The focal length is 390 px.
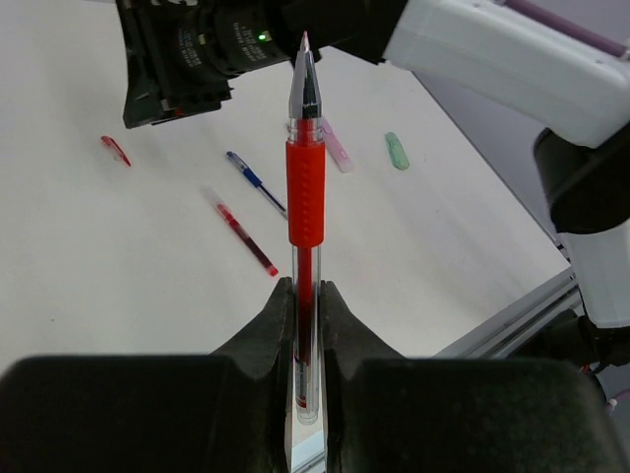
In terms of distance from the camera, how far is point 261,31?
266 mm

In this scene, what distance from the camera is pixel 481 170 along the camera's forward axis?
0.787 m

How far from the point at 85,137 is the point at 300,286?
1.485ft

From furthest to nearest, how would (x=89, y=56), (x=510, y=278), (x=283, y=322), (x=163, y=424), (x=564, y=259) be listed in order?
(x=564, y=259) > (x=510, y=278) > (x=89, y=56) > (x=283, y=322) > (x=163, y=424)

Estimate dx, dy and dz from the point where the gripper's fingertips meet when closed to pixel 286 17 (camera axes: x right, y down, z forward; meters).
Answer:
(-0.017, -0.164, 0.098)

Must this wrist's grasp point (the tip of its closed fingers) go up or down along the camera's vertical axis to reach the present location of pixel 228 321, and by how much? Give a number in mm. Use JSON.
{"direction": "down", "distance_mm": 67}

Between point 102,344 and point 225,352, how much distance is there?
1.068ft

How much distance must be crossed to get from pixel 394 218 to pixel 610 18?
1.779 feet

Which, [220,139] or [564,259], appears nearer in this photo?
[220,139]

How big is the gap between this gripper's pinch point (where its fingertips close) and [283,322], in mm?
51

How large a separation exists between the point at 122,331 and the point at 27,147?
0.241 m

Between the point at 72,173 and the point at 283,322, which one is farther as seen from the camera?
the point at 72,173

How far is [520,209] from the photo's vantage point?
0.767 meters

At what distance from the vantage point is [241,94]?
2.019 feet

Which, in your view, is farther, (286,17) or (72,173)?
(72,173)

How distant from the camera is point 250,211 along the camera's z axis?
1.622ft

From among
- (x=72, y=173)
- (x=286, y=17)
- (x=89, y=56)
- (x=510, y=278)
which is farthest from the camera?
(x=510, y=278)

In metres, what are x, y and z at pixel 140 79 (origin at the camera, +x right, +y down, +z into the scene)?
(-0.159, -0.144, 0.342)

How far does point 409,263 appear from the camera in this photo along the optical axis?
558mm

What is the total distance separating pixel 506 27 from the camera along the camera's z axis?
9.68 inches

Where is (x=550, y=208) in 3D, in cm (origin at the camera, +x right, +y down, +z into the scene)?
(19.8, -2.7, 32.1)

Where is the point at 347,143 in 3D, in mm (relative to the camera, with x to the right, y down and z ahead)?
(54, -165, 656)

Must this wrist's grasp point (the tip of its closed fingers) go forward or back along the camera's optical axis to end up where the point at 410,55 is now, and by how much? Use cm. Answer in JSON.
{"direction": "forward", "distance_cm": 11.6}

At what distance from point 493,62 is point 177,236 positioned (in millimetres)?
348

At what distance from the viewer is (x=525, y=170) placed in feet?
2.778

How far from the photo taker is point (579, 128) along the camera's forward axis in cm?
28.0

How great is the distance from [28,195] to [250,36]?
294 mm
